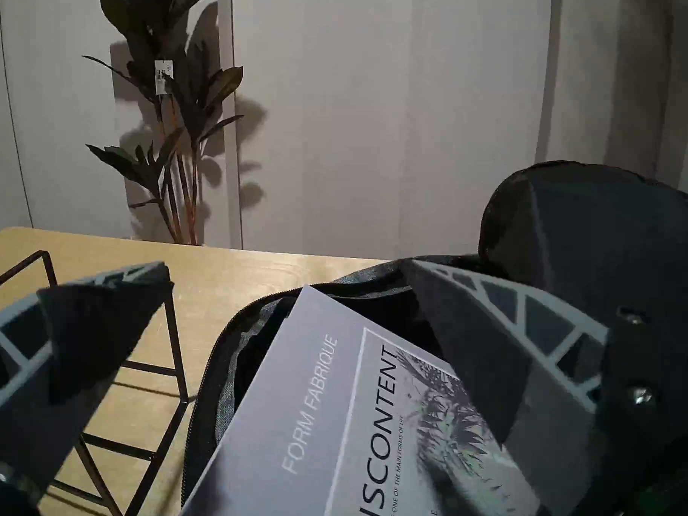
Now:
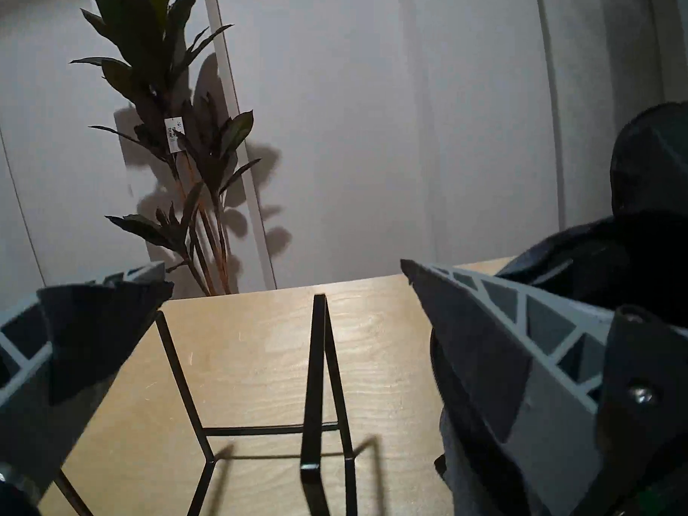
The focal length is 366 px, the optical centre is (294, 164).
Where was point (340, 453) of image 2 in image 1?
[186, 397]
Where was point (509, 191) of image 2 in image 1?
[480, 192]
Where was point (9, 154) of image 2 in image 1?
[7, 69]
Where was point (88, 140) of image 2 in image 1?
[81, 67]
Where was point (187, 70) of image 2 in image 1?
[186, 15]
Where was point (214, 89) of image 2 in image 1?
[210, 39]
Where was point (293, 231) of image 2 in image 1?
[267, 189]
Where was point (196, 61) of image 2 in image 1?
[195, 8]
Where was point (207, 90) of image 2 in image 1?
[203, 38]
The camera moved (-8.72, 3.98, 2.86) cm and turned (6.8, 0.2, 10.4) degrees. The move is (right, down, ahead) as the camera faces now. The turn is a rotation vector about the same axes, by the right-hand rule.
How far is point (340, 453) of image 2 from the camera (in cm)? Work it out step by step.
In image 1: (186, 397)
Lens distortion: too large to triangulate
Estimated depth ≈ 24.3 cm
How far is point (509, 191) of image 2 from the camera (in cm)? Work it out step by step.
In image 1: (480, 192)
Lens distortion: too large to triangulate
Estimated depth ≈ 145.4 cm
